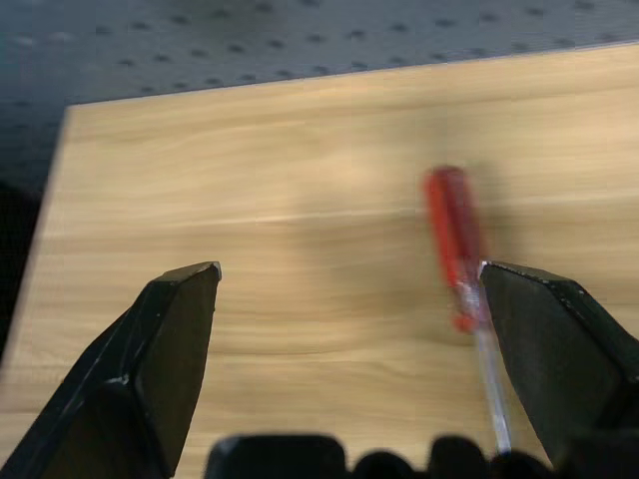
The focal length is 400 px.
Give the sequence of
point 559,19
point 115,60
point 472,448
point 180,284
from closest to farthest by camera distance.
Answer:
point 472,448
point 180,284
point 559,19
point 115,60

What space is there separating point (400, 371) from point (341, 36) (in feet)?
0.627

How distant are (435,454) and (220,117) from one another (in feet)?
0.852

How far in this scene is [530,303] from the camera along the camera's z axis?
81mm

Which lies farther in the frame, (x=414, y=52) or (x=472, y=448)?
(x=414, y=52)

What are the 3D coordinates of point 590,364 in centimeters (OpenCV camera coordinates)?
(4.6, 2.1, 6.6)

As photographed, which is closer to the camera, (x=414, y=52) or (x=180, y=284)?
(x=180, y=284)

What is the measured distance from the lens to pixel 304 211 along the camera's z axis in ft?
0.780

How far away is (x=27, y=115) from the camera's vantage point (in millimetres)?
306

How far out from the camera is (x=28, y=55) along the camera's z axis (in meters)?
0.250

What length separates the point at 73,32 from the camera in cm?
23.1

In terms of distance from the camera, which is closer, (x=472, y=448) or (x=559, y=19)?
(x=472, y=448)

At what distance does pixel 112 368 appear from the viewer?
61 mm

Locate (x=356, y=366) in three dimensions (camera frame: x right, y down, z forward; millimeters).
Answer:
(19, 65, 204)

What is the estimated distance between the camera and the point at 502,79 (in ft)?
0.792

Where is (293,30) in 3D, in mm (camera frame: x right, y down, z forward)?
(-15, -122, 225)

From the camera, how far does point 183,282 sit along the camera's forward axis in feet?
0.257

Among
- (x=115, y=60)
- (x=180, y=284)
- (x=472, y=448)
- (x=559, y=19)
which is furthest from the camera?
(x=115, y=60)

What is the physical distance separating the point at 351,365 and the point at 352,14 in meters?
0.190

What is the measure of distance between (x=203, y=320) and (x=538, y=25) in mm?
241

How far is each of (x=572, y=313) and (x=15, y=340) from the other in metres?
0.295

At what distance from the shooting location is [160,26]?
22.5 cm

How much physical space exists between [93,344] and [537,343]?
8.3 centimetres
